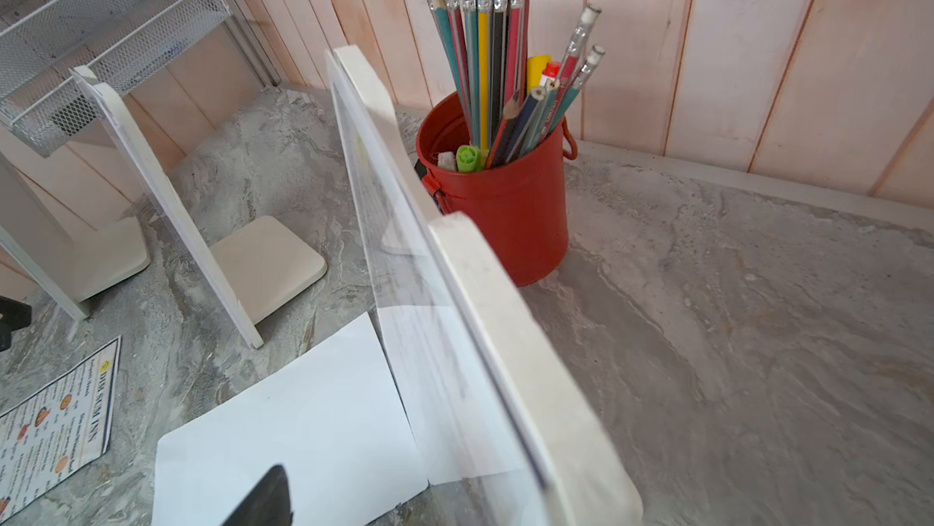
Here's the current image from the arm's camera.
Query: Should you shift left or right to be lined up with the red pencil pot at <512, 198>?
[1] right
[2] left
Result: 1
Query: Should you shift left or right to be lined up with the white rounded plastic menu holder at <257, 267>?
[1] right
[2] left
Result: 2
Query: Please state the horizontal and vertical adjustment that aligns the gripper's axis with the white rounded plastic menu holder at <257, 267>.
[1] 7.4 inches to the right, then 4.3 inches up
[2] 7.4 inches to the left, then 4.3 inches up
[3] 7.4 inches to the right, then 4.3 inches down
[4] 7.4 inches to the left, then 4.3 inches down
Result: 4
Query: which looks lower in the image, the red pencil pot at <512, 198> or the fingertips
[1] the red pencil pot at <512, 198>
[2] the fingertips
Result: 2
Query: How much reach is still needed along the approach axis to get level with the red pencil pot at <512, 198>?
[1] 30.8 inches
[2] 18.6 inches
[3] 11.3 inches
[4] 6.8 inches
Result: 4
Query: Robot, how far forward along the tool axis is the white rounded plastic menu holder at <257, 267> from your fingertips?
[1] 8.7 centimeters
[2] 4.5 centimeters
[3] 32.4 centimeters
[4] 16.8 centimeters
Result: 3
